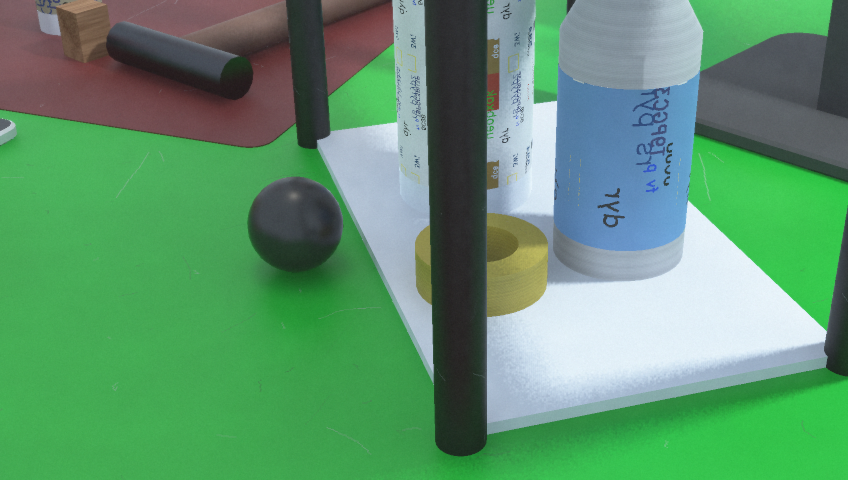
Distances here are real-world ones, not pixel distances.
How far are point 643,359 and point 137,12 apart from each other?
0.55m

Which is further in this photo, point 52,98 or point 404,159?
point 52,98

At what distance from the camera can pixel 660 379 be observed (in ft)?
1.48

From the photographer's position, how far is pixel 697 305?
0.50 meters

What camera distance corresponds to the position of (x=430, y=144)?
0.37m

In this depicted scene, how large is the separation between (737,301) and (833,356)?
51 mm

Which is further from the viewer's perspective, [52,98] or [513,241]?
[52,98]

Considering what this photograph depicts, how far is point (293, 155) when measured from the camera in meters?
0.65

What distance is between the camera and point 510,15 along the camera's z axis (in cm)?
52.5

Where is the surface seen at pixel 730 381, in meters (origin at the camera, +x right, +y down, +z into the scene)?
(0.117, 0.054, 0.453)

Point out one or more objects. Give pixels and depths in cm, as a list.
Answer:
- ball (295, 224): 51.1 cm
- hammer (203, 46): 72.5 cm

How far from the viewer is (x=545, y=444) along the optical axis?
427 mm

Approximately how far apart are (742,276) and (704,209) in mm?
73

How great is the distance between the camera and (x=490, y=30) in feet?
1.72

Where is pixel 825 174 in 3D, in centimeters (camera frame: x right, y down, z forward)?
(20.6, -3.4, 61.0)

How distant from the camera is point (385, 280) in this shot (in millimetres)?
523

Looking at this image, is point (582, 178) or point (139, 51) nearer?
point (582, 178)

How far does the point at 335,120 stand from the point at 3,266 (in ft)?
0.71
